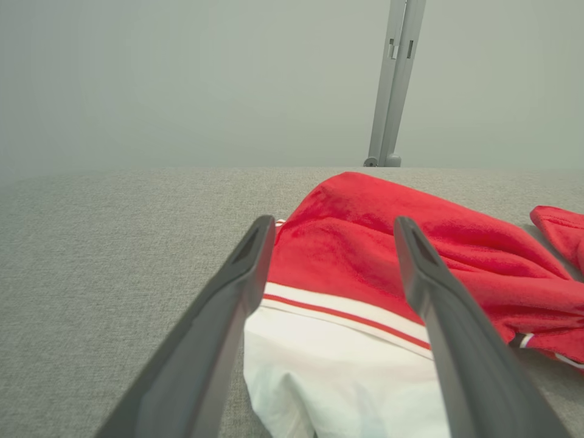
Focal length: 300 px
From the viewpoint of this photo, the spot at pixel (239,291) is 8 centimetres away.
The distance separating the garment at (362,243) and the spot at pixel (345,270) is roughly 2 centimetres.
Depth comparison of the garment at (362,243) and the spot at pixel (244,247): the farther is the garment at (362,243).
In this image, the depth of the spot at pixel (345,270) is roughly 21 centimetres.
